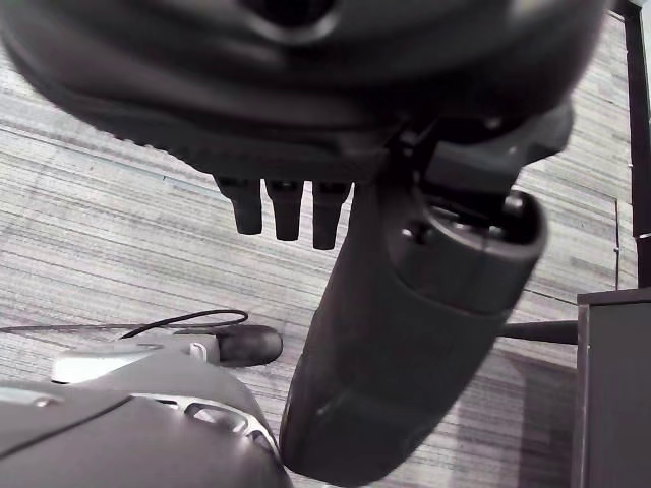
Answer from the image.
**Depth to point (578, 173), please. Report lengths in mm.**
864 mm

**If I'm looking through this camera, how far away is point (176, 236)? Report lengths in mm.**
606 mm

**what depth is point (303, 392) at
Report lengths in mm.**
121 mm

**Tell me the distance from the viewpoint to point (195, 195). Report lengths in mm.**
630 mm

